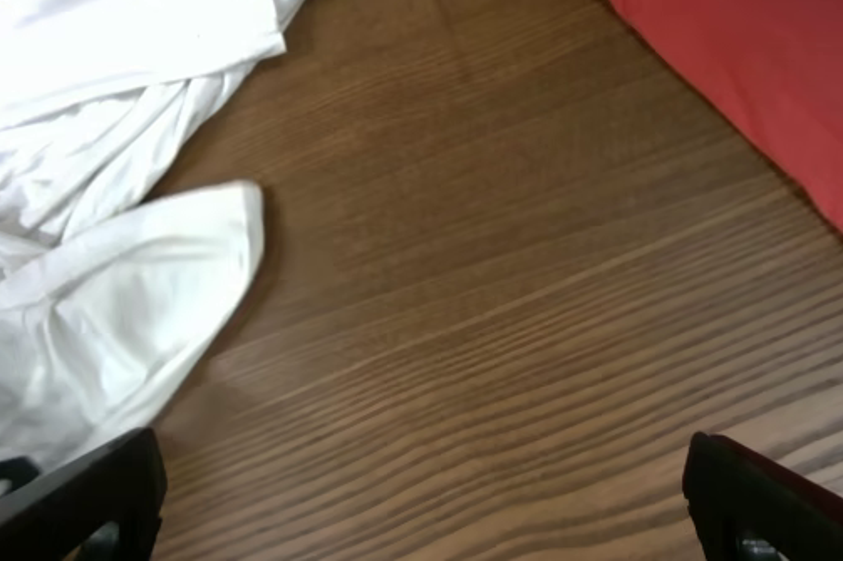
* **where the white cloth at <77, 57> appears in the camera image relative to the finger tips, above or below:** Above.
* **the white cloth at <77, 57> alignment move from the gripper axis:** 231 millimetres left, then 45 millimetres up.
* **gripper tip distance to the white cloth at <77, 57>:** 376 millimetres.
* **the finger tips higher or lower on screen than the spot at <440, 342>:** Lower.
